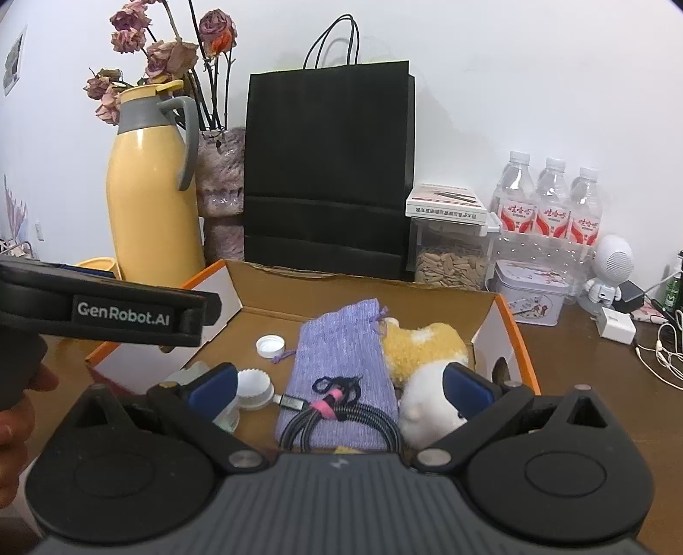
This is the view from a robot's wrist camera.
> By what amount is the point at column 312, row 54 deeper than the pouch at column 343, row 343? Measure in centimetres.
Around 16 cm.
> Estimate the true distance between the point at column 121, row 176 and the plush at column 429, row 347. Measure in centimetres.
Around 42 cm.
> Distance of the point at column 335, row 422 relative to the pouch at column 343, row 343? Measure in centimetres.
Around 8 cm.
> So how far away from us is the point at column 245, row 382 in this picture? Measure in centimetres.
Around 27 cm.
